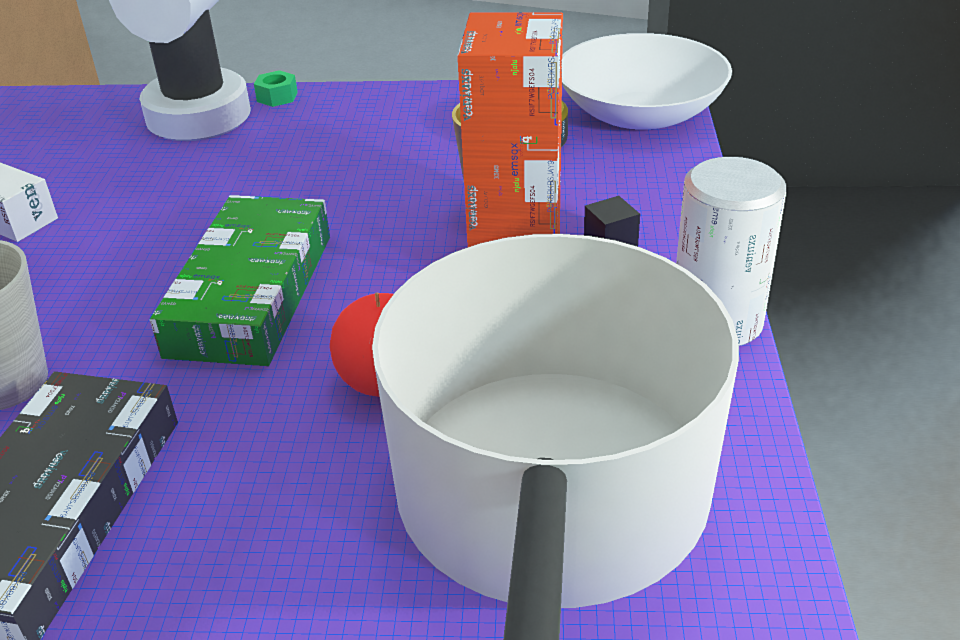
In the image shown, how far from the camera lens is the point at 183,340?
72.9cm

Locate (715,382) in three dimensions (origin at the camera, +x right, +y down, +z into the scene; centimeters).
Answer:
(13.8, 3.7, 60.1)

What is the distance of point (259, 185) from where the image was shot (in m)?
0.936

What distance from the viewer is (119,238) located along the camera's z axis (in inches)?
34.43

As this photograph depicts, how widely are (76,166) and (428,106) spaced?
0.346 m

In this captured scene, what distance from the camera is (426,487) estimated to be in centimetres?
54.4

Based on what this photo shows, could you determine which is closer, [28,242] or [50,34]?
[28,242]

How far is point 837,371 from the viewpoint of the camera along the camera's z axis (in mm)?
1975

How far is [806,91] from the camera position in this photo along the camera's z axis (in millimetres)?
2355

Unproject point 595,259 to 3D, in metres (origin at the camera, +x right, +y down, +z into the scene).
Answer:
(0.073, -0.038, 0.648)

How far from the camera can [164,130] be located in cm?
100.3

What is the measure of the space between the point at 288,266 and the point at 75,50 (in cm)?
210.8

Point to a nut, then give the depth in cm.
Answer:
(275, 88), 105.3 cm

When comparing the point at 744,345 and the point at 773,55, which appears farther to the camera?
the point at 773,55

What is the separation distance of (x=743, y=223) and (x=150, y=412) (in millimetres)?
397

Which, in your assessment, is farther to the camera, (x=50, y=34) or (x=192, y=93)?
(x=50, y=34)

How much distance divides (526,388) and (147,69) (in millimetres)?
2849

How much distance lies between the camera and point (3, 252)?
2.311 feet
